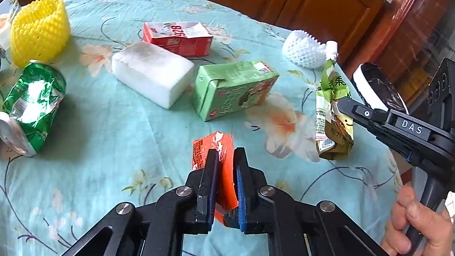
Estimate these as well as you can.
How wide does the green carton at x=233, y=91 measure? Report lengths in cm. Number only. 5.3
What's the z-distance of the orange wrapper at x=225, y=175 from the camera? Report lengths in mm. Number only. 98
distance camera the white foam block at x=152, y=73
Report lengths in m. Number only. 0.174
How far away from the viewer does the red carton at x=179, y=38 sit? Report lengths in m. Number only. 0.230
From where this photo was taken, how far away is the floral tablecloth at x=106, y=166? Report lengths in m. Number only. 0.133
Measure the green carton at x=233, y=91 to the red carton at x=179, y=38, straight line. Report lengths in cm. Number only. 10.6
